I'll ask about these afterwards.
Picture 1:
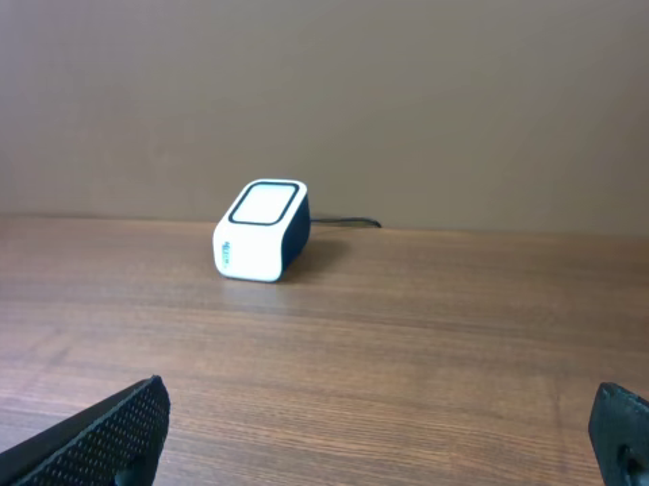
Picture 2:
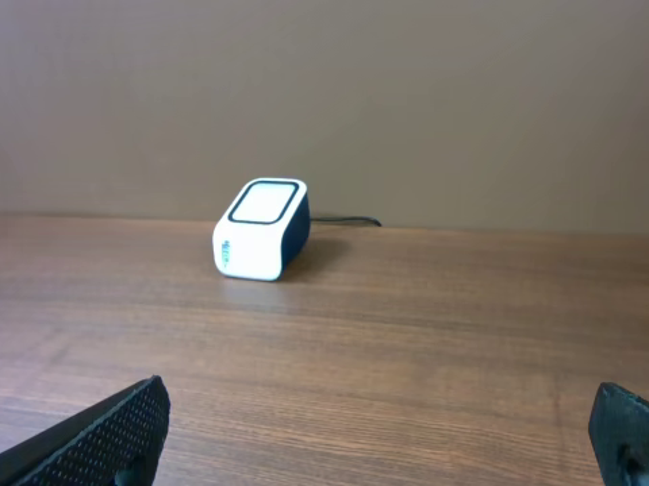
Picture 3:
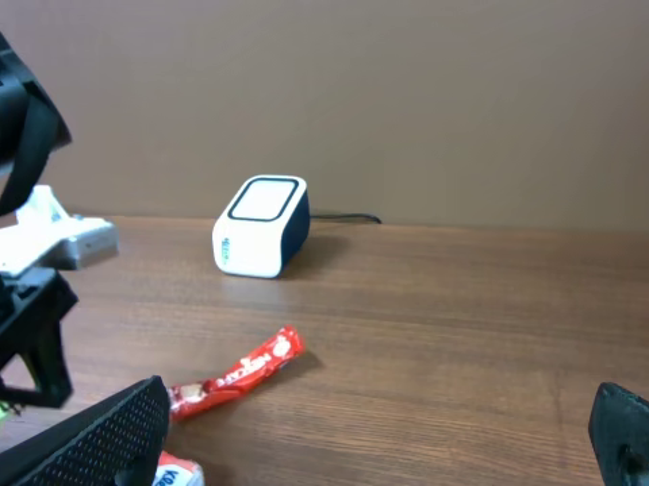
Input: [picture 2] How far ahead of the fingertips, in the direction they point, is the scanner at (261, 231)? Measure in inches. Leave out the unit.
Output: 15.2
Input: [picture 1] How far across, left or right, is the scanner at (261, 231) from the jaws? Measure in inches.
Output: 5.4 left
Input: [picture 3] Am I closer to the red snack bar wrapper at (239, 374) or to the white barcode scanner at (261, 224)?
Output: red snack bar wrapper
